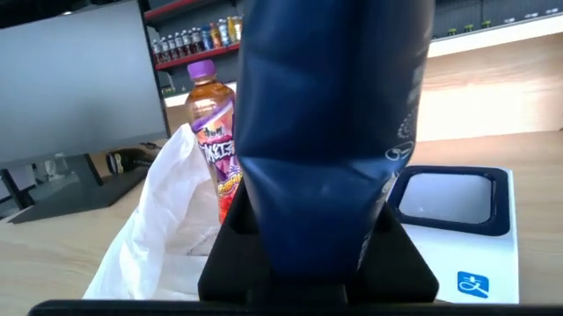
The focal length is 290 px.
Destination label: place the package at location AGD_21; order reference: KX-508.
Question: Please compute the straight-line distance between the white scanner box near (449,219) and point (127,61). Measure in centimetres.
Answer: Approx. 61.6 cm.

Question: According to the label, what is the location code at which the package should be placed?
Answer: AGD_21

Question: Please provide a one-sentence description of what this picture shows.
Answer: A shiny dark blue package is held up close to the camera above a light wooden counter, with a bottled drink, a white plastic bag, a monitor and a white device behind it.

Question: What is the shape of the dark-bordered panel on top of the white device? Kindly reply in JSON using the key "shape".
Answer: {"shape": "rectangle with rounded corners"}

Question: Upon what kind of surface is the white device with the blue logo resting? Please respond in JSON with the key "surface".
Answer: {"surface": "light wooden counter"}

